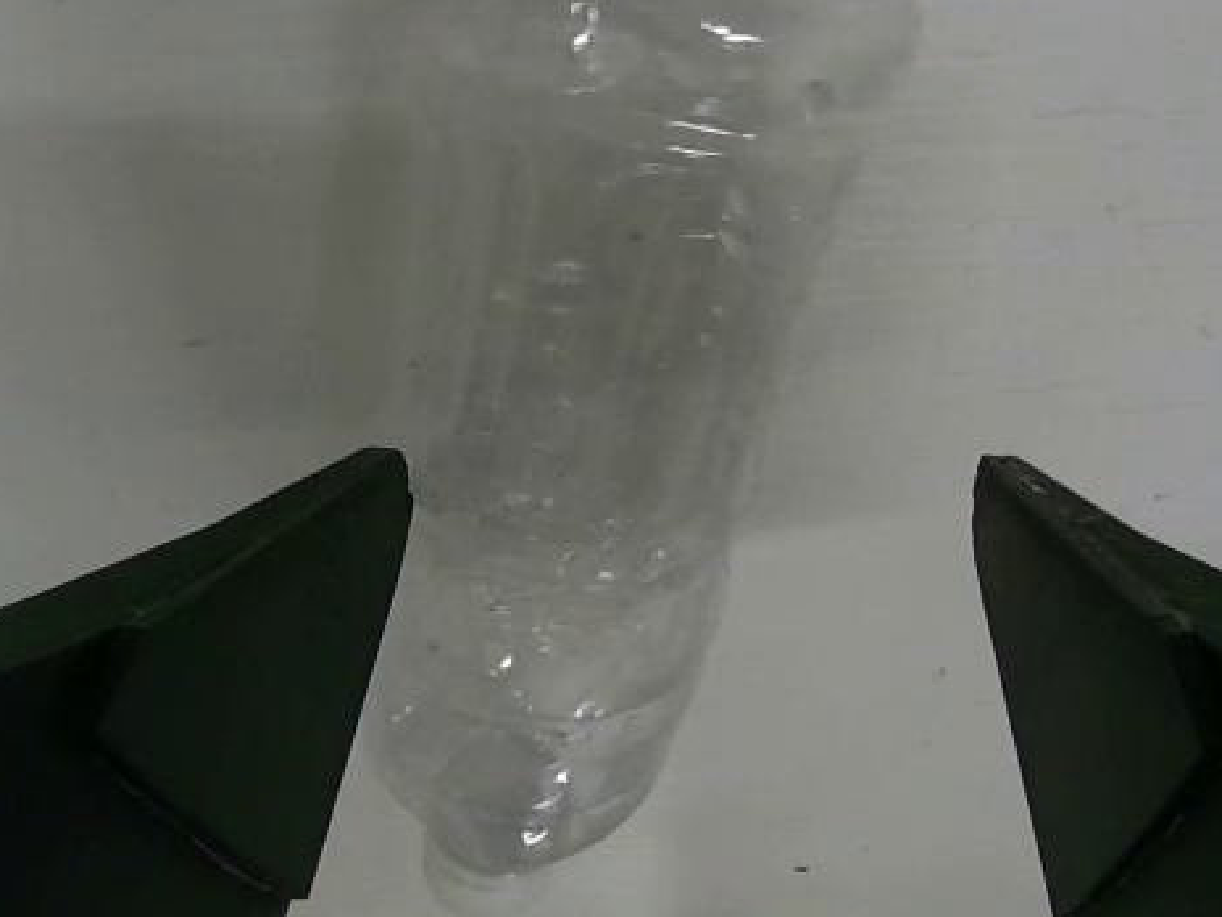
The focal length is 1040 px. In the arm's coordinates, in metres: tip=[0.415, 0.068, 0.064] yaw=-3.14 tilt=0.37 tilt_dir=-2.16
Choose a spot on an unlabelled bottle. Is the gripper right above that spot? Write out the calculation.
Unlabelled bottle: at (609, 351)
Spot straight below the gripper: (635, 293)
Offset right in the image ≈ -0.006 m
Offset up in the image ≈ -0.013 m
Image right, in the arm's axes = (cos(yaw), sin(yaw)) = (cos(-3.14), sin(-3.14)) = (-1.000, -0.002)
Image up, in the arm's axes = (-sin(yaw), cos(yaw)) = (0.002, -1.000)
Move = offset right × image right + offset up × image up = -0.006 × (-1.000, -0.002) + (-0.013) × (0.002, -1.000) = (0.006, 0.013) m
New position = tip + move = (0.415, 0.068) + (0.006, 0.013) = (0.421, 0.081) m
Distance to move = √(0.006² + 0.013²) = 0.014 m
Lined up (within 0.02 m)? 0.014 < 0.02, so yes
